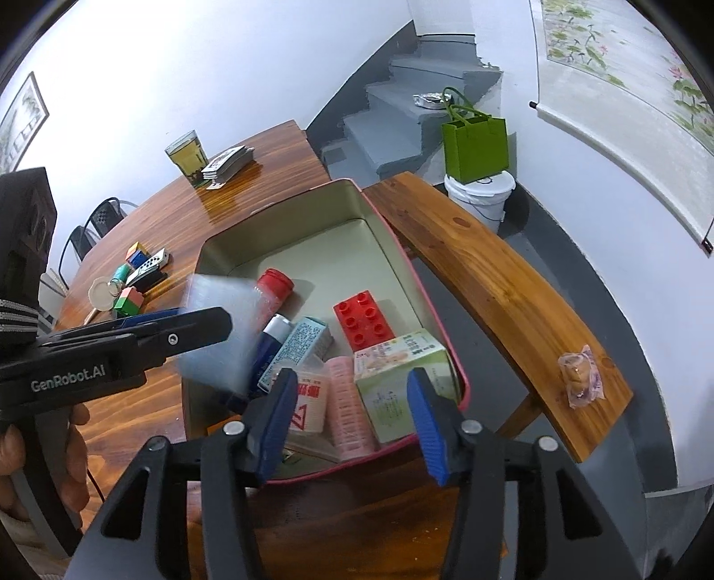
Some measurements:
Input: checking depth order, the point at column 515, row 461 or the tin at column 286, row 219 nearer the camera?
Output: It's the point at column 515, row 461.
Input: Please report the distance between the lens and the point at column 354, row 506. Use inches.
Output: Looks like 5.9 inches.
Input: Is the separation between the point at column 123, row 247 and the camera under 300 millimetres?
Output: Nope.
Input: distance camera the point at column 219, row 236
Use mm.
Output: Roughly 265 millimetres.
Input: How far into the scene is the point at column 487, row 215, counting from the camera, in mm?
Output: 1027 millimetres.
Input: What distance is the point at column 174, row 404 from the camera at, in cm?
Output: Roughly 22.4 centimetres from the viewpoint.
